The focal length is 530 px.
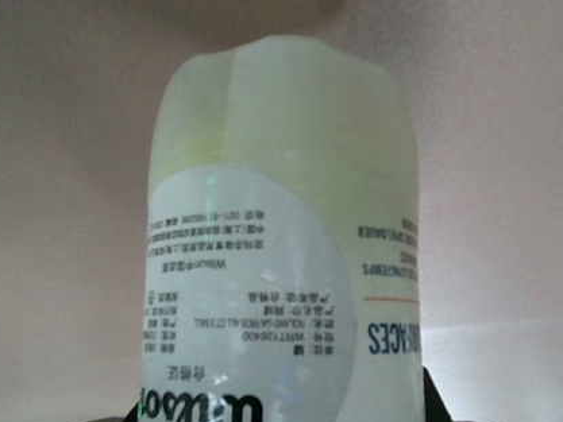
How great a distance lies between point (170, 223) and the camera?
116mm

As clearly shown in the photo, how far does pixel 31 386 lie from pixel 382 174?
513 millimetres

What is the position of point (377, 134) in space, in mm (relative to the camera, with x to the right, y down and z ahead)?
(22, -17, 117)

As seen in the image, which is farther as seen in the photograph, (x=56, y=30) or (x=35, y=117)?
(x=35, y=117)

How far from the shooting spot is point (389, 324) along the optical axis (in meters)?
0.110

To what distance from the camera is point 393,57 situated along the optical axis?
0.189m

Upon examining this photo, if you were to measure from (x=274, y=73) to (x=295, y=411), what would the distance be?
70mm

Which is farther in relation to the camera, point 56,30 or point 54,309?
point 54,309

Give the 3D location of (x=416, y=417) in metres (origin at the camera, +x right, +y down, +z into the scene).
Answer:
(0.030, 0.046, 0.113)

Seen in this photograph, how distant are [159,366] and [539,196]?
0.226 metres

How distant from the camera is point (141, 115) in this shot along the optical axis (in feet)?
0.707

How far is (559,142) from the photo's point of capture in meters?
0.228

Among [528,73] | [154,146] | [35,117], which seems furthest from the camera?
[35,117]

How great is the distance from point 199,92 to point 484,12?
110 mm

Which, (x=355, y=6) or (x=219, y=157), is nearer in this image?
(x=219, y=157)

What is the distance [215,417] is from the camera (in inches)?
3.96

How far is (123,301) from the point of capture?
0.364m

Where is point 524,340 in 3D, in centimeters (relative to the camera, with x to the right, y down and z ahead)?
(21.8, 11.6, 45.0)

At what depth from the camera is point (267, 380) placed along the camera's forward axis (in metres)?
0.100

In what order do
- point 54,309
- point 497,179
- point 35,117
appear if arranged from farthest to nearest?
point 54,309
point 497,179
point 35,117

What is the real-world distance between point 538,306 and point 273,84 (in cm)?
35.6

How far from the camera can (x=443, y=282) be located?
0.348 metres

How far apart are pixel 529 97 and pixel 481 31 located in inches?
1.73
